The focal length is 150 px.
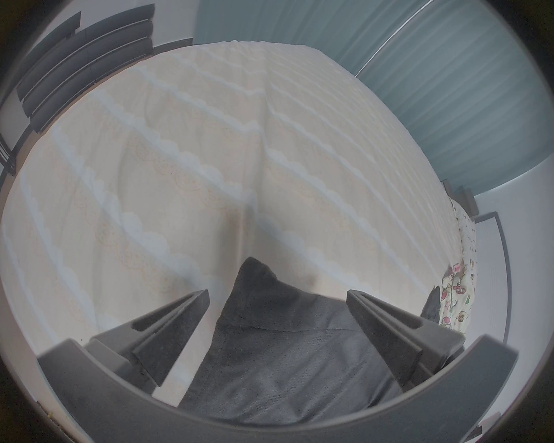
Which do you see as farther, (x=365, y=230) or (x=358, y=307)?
(x=365, y=230)

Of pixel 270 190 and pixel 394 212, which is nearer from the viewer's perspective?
pixel 270 190

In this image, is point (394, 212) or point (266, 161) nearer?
point (266, 161)

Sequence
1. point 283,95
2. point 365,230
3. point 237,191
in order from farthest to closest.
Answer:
point 283,95, point 365,230, point 237,191

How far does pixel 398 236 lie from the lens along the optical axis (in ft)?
0.72

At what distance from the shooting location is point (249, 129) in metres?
0.16

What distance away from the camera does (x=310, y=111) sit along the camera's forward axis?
22.1 cm

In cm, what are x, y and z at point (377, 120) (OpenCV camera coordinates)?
(34.7, -34.8, 39.1)

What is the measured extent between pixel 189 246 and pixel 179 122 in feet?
0.45

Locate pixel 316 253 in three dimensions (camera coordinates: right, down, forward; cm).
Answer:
(3.9, 3.1, 14.3)

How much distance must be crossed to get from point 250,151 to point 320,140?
4.62 inches

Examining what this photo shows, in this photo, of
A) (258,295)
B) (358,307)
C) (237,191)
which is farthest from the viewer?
(237,191)

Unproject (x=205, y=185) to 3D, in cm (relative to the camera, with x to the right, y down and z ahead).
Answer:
(-6.2, -3.1, 12.2)

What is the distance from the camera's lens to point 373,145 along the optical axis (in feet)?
0.94

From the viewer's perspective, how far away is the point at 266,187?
0.14 metres

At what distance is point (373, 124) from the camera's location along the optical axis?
34.8 cm

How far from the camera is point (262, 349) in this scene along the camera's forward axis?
93 mm

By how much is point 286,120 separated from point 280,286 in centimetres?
20.8

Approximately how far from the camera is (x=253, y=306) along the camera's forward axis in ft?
0.33

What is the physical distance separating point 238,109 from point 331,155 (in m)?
0.14

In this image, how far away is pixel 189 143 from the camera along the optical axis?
0.13 meters

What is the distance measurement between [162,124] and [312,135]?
193 millimetres

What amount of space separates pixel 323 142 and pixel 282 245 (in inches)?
6.61
